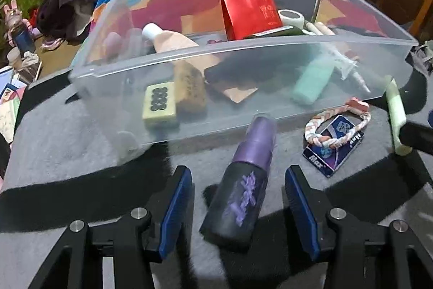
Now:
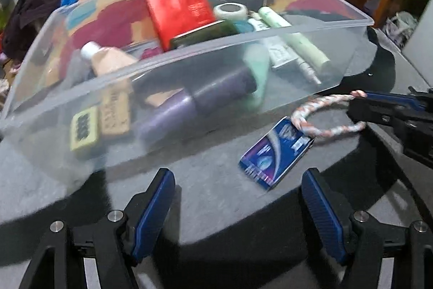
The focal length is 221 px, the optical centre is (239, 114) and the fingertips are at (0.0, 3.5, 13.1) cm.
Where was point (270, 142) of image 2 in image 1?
[331, 135]
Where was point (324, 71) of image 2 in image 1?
[371, 82]
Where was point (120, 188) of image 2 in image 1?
[184, 162]
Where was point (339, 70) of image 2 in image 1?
[383, 83]
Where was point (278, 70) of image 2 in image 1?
[336, 73]
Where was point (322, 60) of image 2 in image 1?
[370, 71]
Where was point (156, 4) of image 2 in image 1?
[228, 0]
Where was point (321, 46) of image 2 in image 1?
[372, 59]
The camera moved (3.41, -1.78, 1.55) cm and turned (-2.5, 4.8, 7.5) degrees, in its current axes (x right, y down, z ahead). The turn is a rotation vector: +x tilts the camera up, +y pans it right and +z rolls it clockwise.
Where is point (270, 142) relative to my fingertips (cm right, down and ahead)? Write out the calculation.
Same point in image 1: (331, 135)
Lens distortion: too large to triangulate
Depth ≈ 14.4 cm
Right of the camera = (x - centre x) × depth / focal length = (270 - 239) × 14.4 / 221 = 2.0 cm
Down from the camera = (y - centre y) × depth / focal length = (142 - 114) × 14.4 / 221 = 1.8 cm
Offset = (right, down, depth) - fingertips = (2.0, 1.8, 14.4) - (0.0, 3.5, 13.1) = (2.0, -1.7, 1.3) cm
Between the fingers? no
